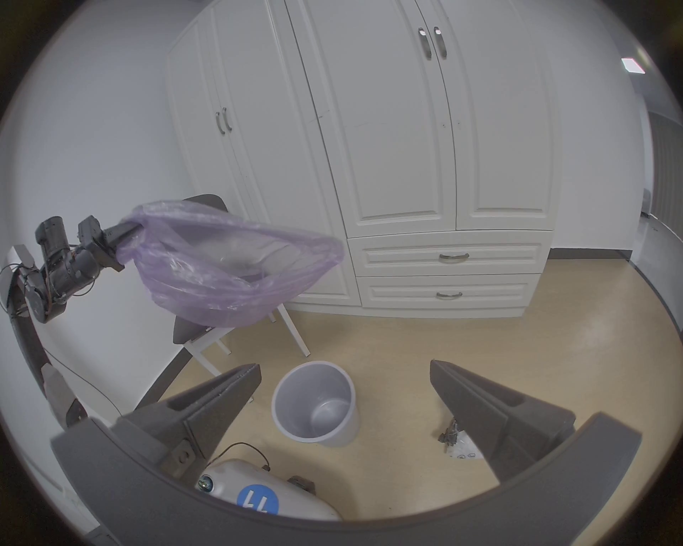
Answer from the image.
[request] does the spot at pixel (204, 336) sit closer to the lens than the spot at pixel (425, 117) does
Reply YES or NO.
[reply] NO
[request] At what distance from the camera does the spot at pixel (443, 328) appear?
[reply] 761 millimetres or so.
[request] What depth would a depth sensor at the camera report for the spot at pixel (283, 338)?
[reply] 936 millimetres, roughly.
